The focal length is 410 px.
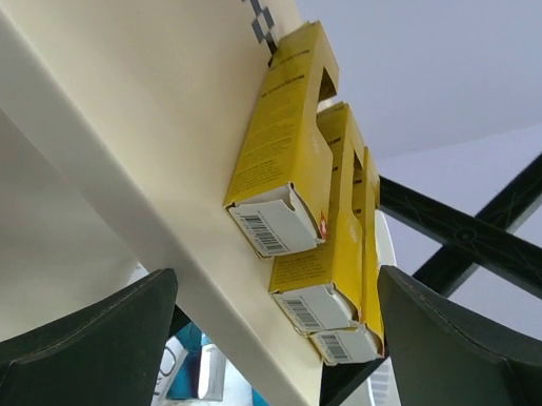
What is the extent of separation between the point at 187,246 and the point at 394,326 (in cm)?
7.1

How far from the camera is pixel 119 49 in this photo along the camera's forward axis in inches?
5.28

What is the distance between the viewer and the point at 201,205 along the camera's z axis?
0.153m

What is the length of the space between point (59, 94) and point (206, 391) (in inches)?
15.33

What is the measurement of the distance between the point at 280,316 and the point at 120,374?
0.295 feet

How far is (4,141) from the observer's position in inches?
12.25

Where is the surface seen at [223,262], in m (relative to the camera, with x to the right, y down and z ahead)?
(-0.018, 0.023, 0.156)

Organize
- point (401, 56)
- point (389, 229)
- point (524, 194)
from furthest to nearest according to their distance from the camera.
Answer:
point (389, 229), point (401, 56), point (524, 194)

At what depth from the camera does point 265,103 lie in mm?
211

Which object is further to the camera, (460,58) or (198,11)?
(460,58)

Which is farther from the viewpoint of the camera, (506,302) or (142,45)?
(506,302)

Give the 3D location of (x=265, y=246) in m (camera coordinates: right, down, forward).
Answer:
(-0.002, 0.019, 0.176)

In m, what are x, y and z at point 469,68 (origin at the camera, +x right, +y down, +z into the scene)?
(0.344, -0.232, 0.705)

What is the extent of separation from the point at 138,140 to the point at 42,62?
3.3cm

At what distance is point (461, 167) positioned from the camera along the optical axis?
91.6 centimetres

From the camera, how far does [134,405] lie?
0.112 meters

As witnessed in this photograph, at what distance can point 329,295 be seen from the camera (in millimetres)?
169

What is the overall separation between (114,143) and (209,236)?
4.8 cm

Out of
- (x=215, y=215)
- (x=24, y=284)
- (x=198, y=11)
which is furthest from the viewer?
(x=24, y=284)

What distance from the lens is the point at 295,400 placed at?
0.183m

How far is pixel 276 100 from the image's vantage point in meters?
0.207
